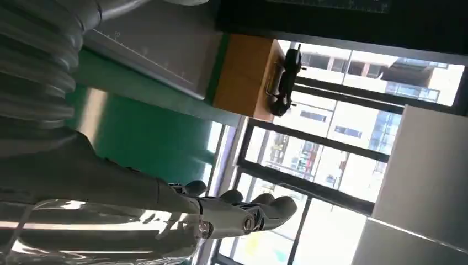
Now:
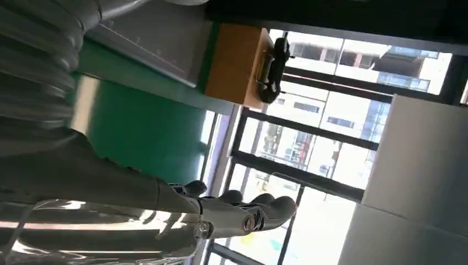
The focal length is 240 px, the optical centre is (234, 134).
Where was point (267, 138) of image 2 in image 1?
[273, 147]
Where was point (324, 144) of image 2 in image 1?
[331, 154]
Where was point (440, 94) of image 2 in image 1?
[453, 105]
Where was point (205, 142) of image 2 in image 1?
[212, 151]
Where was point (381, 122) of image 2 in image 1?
[390, 132]
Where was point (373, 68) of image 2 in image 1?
[381, 77]
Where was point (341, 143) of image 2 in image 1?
[348, 153]
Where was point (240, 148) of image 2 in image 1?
[246, 157]
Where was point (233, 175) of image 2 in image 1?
[239, 184]
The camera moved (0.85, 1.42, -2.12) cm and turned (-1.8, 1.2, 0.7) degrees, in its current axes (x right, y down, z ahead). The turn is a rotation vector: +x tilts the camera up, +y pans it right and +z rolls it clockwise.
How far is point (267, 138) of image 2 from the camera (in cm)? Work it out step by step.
Match in image 1: (273, 147)
Lens distortion: small
Corrected for the turn = (273, 147) rotated by (1.8, -1.2, -0.7) degrees = (268, 139)
Disparity in x = 268 - 267 = 1 px, too small to triangulate
Depth by eye ~ 298.5 cm
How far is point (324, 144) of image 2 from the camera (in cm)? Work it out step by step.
Match in image 1: (331, 154)
Lens distortion: small
Corrected for the turn = (331, 154) rotated by (1.8, -1.2, -0.7) degrees = (325, 145)
Disparity in x = 325 - 324 = 1 px, too small to triangulate
Depth by eye ~ 273.6 cm
